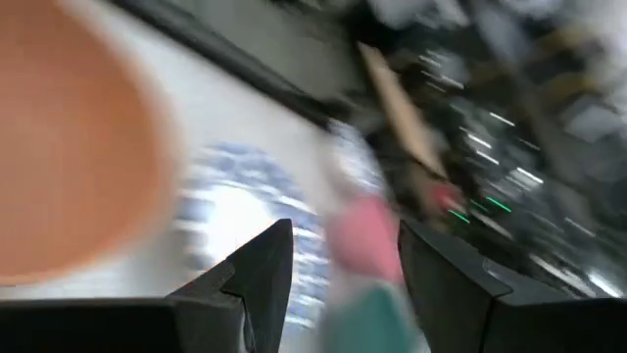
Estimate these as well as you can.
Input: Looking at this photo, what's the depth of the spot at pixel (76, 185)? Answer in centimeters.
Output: 20.4 centimeters.
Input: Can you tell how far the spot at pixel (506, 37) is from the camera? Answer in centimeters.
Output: 227.0 centimeters.
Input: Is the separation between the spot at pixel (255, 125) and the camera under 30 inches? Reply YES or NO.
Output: YES.
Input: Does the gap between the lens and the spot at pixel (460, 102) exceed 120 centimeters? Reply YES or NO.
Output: YES.
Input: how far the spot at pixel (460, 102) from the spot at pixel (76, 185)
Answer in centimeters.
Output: 254.8 centimeters.
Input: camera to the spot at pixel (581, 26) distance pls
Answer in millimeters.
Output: 2142 millimeters.
